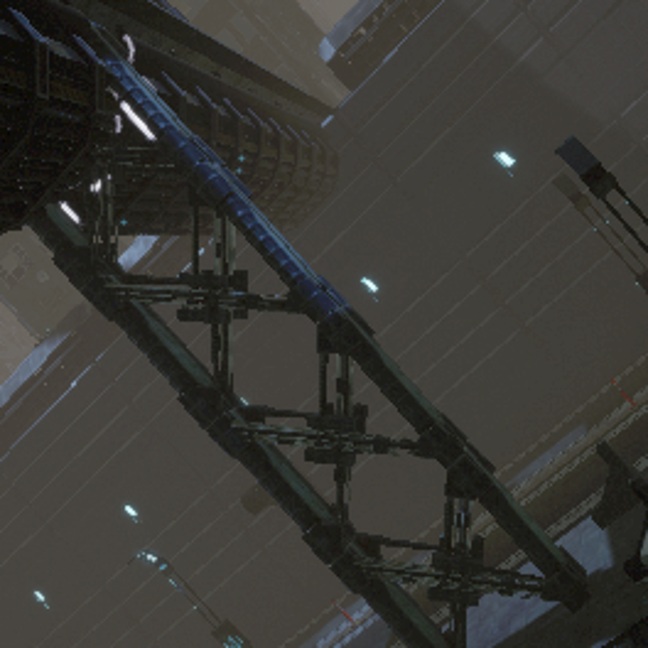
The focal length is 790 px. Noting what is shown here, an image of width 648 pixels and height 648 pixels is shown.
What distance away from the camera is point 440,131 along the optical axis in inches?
957

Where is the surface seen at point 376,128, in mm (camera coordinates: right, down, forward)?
(1756, -5855, 24797)

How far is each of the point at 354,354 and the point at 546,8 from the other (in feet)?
51.4

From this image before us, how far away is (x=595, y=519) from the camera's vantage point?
1372cm

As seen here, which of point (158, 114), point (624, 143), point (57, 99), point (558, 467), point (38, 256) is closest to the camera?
point (57, 99)

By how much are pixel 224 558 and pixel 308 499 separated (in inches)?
638

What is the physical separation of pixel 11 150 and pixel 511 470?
57.4 ft

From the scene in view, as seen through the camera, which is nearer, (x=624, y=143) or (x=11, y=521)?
(x=624, y=143)

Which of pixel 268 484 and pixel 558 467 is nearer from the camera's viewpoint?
pixel 268 484

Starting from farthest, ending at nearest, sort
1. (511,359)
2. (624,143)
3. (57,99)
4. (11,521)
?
(11,521) > (511,359) > (624,143) > (57,99)

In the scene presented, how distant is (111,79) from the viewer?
12.4 meters

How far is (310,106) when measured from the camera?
23798mm

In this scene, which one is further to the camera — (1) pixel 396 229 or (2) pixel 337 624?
(1) pixel 396 229

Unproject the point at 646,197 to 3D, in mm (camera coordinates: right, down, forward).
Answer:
(9572, -3639, 22769)

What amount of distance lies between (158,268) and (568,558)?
19.1m

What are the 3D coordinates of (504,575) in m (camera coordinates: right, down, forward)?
(2.92, 4.05, 12.00)

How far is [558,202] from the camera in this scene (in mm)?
23490

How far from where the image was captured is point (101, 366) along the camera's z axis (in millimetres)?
28327

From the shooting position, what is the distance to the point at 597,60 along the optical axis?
906 inches

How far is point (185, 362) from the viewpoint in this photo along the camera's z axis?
13.3 meters

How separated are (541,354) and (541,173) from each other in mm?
5530

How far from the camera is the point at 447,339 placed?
81.5ft

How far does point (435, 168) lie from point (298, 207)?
4483 millimetres
